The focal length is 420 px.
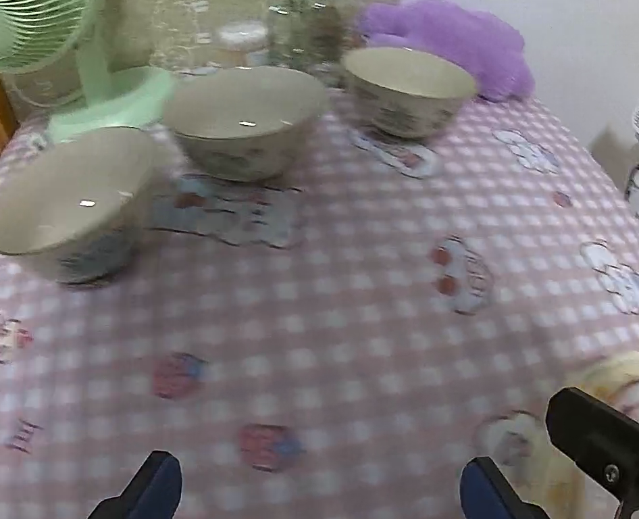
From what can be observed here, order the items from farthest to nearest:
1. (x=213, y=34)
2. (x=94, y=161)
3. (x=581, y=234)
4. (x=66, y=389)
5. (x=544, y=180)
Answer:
(x=213, y=34) > (x=544, y=180) > (x=581, y=234) > (x=94, y=161) > (x=66, y=389)

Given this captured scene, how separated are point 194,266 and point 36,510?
0.613 ft

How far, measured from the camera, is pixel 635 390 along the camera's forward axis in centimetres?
16.8

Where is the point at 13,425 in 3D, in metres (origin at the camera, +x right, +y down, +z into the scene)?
(-0.192, 0.091, 0.191)

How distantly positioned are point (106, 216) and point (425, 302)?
198mm

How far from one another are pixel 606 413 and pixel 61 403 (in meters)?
0.266

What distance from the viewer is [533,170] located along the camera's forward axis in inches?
15.03

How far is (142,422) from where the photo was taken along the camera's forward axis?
0.201 metres

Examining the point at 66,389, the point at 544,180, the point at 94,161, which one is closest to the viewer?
the point at 66,389

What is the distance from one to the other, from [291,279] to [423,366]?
0.100 m

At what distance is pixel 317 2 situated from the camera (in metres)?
0.383

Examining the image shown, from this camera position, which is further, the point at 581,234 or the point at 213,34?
the point at 213,34

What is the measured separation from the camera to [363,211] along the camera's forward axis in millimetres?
316

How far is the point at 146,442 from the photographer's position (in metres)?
0.193

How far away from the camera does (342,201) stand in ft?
1.062

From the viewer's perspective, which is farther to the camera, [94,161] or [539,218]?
[539,218]

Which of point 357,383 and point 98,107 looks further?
point 98,107

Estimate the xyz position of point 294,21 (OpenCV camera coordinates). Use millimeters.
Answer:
(-26, -264, 403)

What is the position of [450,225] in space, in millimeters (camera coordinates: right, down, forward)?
(101, -29, 313)

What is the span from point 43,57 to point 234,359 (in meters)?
0.338

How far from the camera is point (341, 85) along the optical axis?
461 mm

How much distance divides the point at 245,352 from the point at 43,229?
0.592ft

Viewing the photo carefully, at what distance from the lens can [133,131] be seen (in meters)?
0.266
